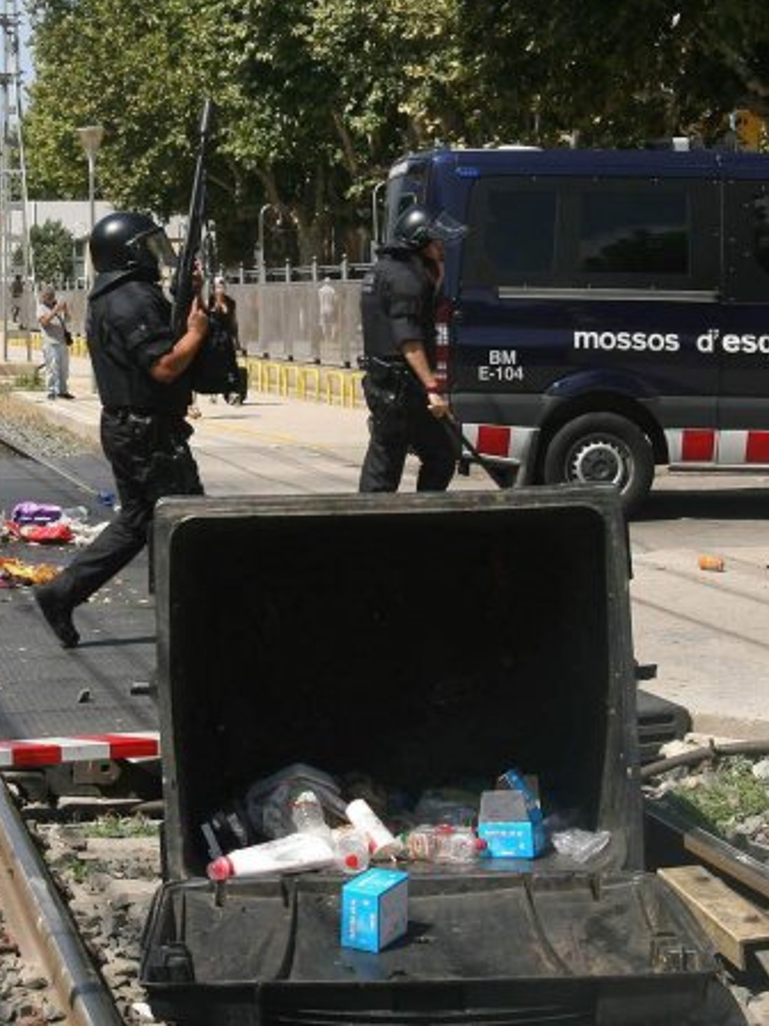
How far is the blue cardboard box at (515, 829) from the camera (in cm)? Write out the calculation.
Edges: (509, 788), (509, 860)
Physical size ≈ 17.4 cm
Apparent size = 860 - 788 = 72 px
Focal length ≈ 2240 px
Distance from the camera = focal length · physical size / apparent size = 2240 · 17.4 / 72 = 541.3 cm
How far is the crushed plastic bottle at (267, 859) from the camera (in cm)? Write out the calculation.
Edges: (208, 866), (338, 847)
Physical size ≈ 30.5 cm
Apparent size = √((338 - 208)² + (866 - 847)²) = 131 px
Distance from the camera = focal length · physical size / apparent size = 2240 · 30.5 / 131 = 521.5 cm
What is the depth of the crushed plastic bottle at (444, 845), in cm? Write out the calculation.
Edges: (404, 841), (484, 844)
Physical size ≈ 18.9 cm
Apparent size = √((484 - 404)² + (844 - 841)²) = 80 px
Distance from the camera = focal length · physical size / apparent size = 2240 · 18.9 / 80 = 529.2 cm
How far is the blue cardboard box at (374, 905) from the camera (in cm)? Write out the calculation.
Edges: (374, 867), (374, 955)
Physical size ≈ 19.2 cm
Apparent size = 955 - 867 = 88 px
Distance from the camera = focal length · physical size / apparent size = 2240 · 19.2 / 88 = 488.7 cm
